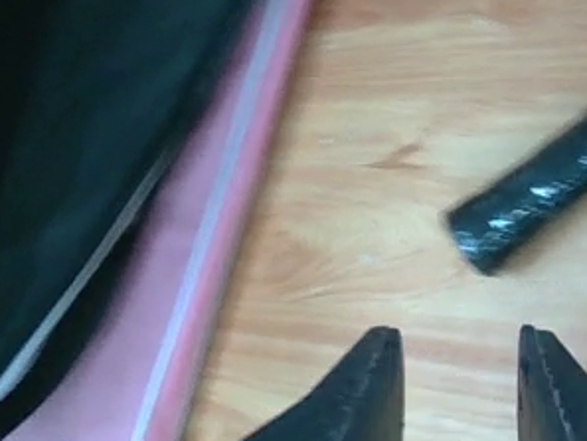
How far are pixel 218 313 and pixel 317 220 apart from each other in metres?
0.065

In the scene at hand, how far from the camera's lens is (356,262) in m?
0.356

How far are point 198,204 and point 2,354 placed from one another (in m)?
0.095

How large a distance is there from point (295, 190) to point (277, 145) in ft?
0.074

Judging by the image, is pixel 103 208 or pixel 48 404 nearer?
pixel 103 208

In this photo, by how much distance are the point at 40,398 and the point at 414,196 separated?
0.187 meters

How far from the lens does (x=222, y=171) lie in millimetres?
368

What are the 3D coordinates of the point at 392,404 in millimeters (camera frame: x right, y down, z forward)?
(16, 29, 132)

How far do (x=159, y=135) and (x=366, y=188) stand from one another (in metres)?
0.087

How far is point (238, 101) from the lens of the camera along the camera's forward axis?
36.6 centimetres

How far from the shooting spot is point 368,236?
0.354 meters

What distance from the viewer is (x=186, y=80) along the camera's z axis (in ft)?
1.198

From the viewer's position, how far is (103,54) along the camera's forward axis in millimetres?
381

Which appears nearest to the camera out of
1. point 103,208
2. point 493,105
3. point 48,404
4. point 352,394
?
point 352,394

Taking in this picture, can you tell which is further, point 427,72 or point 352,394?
point 427,72

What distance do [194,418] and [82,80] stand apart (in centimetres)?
15.6

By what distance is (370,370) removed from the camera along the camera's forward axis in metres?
0.118

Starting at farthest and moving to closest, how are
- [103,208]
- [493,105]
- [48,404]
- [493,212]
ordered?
1. [48,404]
2. [103,208]
3. [493,105]
4. [493,212]

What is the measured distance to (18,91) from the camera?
38.0cm

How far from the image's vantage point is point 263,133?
36.9cm

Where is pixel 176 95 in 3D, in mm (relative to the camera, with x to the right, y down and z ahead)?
(-45, -51, 366)

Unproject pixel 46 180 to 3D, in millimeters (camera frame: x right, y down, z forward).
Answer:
(-99, -16, 379)

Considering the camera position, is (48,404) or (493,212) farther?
(48,404)
